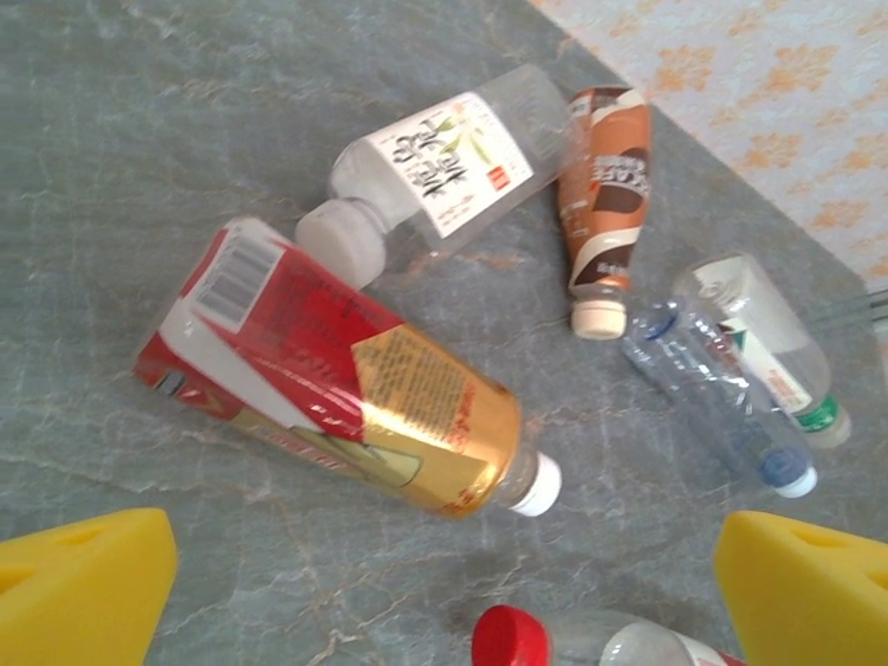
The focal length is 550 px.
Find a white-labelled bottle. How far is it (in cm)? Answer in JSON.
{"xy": [441, 172], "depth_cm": 25.8}
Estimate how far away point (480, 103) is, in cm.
28.9
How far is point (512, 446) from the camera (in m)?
0.220
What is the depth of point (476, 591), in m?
0.266
